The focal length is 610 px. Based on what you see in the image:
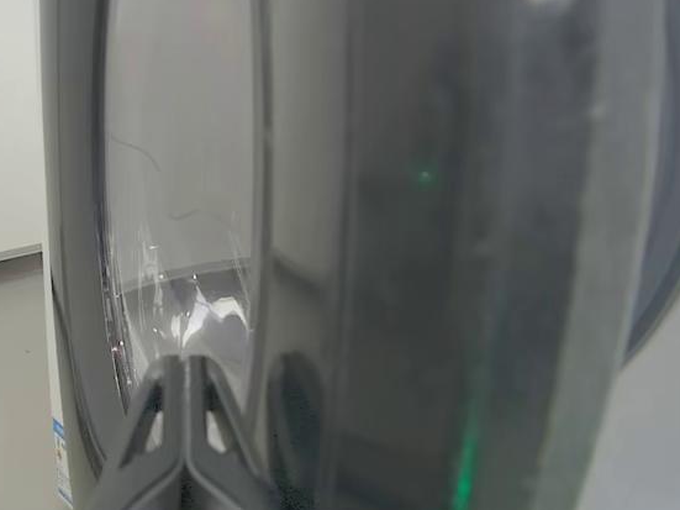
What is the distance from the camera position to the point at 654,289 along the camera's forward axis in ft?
0.893

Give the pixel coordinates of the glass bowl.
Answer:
(174, 161)

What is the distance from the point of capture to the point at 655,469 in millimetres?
280

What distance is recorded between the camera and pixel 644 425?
0.281m

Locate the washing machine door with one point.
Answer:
(422,246)

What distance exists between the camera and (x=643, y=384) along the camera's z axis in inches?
11.01

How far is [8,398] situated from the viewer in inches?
32.50
